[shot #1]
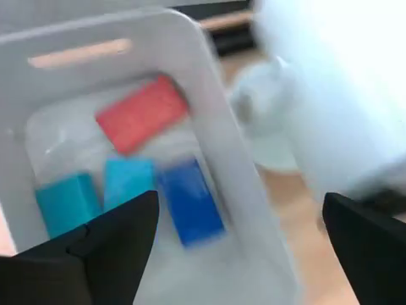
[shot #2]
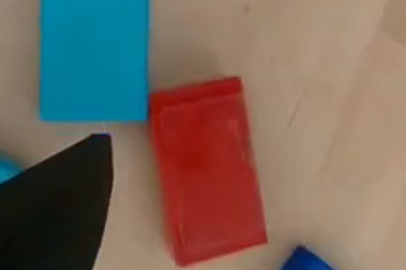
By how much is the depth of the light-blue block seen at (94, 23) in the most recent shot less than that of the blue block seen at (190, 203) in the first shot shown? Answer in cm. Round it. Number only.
4
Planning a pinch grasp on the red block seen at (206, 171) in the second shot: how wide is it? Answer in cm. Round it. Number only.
4
